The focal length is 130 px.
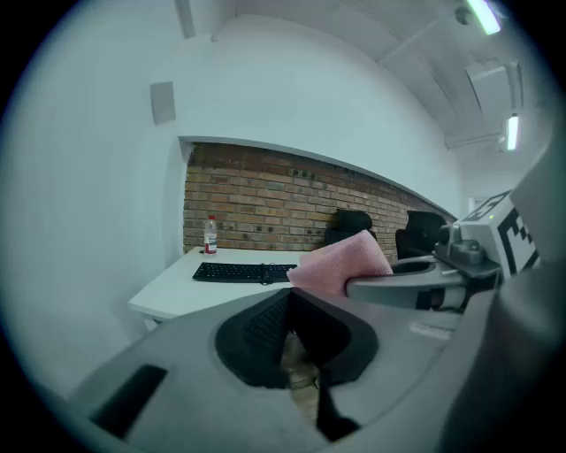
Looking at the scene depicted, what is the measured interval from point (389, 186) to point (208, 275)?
166.4cm

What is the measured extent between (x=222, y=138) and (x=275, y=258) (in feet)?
2.520

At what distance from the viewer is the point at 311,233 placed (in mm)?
986

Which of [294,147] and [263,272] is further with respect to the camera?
[294,147]

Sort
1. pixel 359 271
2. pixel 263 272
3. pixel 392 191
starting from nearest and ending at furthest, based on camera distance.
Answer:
pixel 359 271 → pixel 263 272 → pixel 392 191

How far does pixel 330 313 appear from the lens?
0.063 m

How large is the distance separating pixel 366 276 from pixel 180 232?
990 mm

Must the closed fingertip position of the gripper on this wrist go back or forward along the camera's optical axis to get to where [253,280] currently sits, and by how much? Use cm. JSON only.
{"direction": "forward", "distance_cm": 36.4}

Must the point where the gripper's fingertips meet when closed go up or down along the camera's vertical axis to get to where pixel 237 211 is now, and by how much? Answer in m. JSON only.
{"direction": "up", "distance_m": 0.140}

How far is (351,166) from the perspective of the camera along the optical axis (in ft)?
2.942

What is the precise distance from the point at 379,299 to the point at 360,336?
0.072 meters

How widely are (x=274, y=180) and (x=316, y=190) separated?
0.316 meters

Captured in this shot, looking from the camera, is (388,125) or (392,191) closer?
(388,125)

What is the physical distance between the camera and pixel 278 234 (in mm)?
922

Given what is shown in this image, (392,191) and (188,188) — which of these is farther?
(392,191)

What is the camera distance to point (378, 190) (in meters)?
1.129

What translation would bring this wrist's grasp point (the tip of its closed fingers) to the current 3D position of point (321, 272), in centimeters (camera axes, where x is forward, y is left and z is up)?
(1.4, -2.6, 0.6)

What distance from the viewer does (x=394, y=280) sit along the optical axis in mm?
89

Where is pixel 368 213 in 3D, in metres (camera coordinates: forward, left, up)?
(1.116, -0.748, 0.097)

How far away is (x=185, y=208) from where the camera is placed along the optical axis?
744mm

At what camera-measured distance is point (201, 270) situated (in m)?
0.460

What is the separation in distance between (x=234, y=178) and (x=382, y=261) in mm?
888

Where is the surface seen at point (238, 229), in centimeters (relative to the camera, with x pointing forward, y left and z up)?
(84.8, 32.3, -3.6)

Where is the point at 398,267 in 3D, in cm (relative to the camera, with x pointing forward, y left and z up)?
(12.1, -12.6, -4.9)

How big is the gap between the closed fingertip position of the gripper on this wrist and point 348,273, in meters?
0.051

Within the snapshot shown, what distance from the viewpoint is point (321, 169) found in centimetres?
95.6

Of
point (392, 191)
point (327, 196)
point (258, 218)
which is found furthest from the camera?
point (392, 191)
